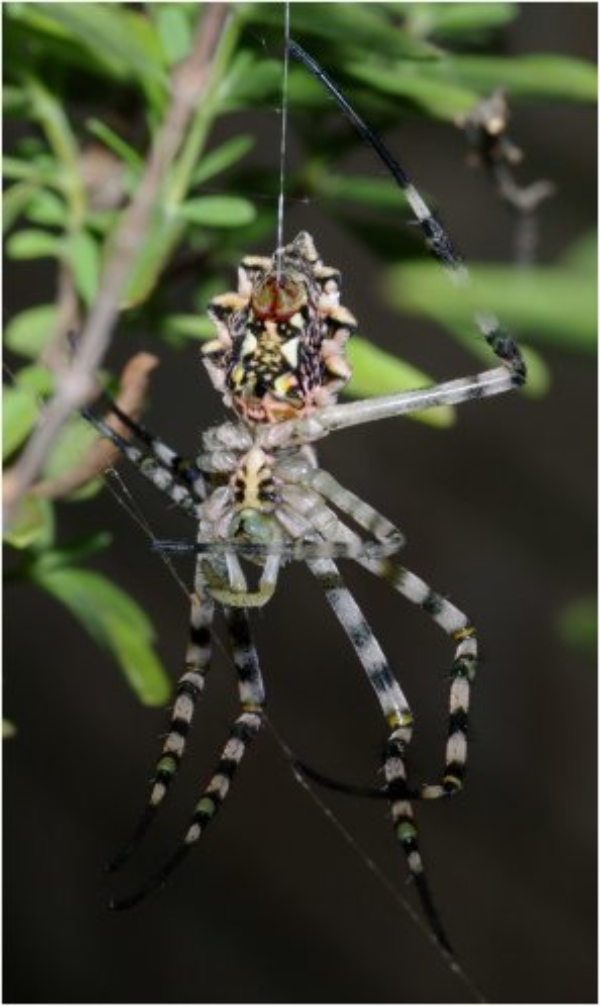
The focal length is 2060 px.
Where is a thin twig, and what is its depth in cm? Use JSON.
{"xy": [504, 168], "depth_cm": 17.1}
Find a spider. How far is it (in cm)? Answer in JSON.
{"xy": [302, 512], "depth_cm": 16.4}
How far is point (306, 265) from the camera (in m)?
0.154
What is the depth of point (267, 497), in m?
0.159
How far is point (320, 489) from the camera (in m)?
0.166
